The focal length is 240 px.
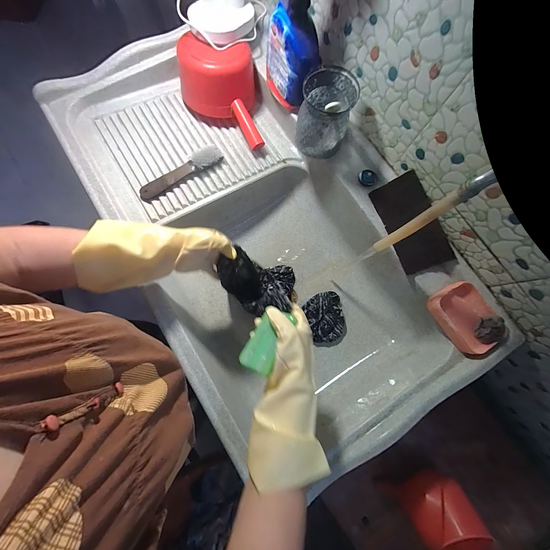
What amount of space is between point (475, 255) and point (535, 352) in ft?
0.681

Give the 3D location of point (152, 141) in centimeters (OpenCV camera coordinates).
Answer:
(-30.0, -32.8, 59.2)

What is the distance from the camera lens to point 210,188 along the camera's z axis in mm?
568

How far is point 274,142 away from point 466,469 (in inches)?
35.57

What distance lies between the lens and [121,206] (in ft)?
1.739

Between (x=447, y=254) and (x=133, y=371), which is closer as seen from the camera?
(x=133, y=371)

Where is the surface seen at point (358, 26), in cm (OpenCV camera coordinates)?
(13.7, -40.8, 39.6)

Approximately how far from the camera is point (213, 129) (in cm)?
60.5

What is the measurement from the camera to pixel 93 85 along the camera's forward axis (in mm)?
567

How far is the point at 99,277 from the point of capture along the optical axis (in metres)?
0.361

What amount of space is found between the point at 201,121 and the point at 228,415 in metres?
0.668

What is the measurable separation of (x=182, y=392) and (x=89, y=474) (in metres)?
0.165

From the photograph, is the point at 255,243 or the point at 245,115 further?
the point at 255,243

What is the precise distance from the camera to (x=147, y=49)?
22.13 inches

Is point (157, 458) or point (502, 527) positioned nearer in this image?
point (157, 458)

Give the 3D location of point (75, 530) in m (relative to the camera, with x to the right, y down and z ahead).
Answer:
(-0.127, 0.162, 0.153)

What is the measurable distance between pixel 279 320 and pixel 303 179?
1.427 feet

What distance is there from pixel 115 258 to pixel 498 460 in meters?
0.909

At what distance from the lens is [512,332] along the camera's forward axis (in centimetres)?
43.7

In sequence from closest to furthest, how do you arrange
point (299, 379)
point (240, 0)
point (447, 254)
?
1. point (299, 379)
2. point (447, 254)
3. point (240, 0)

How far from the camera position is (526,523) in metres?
0.532

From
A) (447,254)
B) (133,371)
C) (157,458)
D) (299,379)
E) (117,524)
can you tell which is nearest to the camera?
(117,524)

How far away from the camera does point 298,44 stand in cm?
43.3
